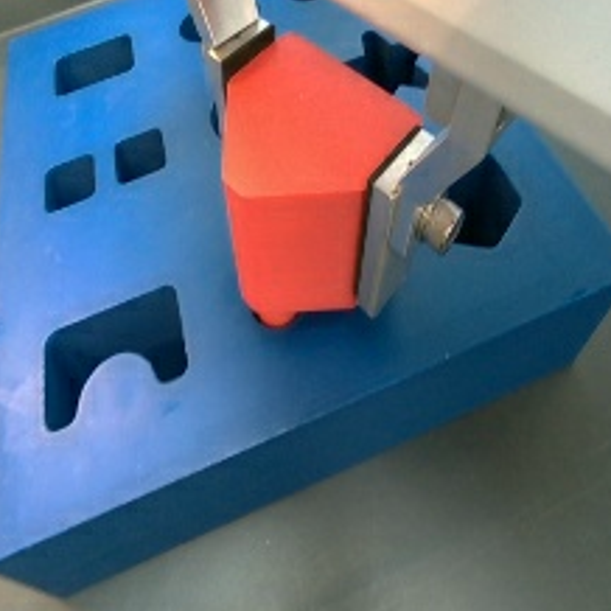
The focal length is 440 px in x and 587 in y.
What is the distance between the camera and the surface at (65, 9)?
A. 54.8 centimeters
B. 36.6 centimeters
B. 36.6 centimeters
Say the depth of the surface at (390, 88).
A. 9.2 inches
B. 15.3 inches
A. 9.2 inches
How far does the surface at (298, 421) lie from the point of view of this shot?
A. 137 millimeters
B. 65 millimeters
A. 137 millimeters
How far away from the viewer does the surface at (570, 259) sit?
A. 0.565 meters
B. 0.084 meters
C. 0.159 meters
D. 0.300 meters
C. 0.159 meters
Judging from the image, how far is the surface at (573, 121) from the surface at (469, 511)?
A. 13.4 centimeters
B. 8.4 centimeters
A. 13.4 centimeters
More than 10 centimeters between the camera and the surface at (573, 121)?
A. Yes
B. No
B. No
